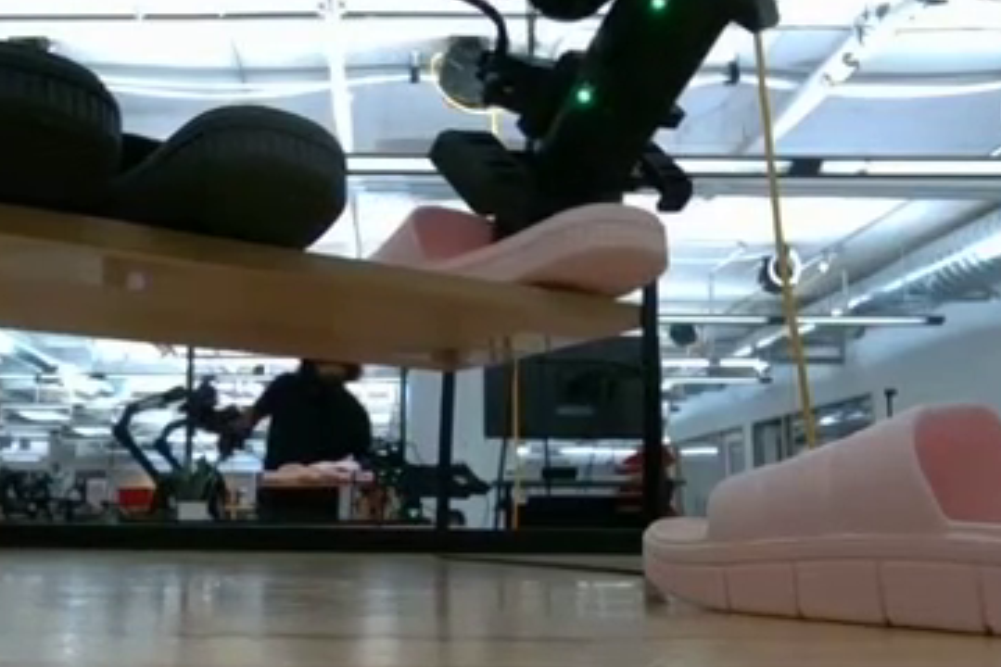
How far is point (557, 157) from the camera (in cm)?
50.6
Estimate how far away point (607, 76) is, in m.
0.472
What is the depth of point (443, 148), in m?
0.484
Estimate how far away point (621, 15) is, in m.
0.460
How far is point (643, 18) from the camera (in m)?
0.451
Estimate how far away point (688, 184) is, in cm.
56.1
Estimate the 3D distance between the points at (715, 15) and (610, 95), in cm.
6.1
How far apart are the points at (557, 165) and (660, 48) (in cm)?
8.0
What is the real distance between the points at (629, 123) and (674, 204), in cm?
9.8
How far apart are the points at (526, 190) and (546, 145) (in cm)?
4.9
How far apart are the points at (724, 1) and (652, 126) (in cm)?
7.0
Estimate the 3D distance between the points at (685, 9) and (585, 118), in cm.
7.1
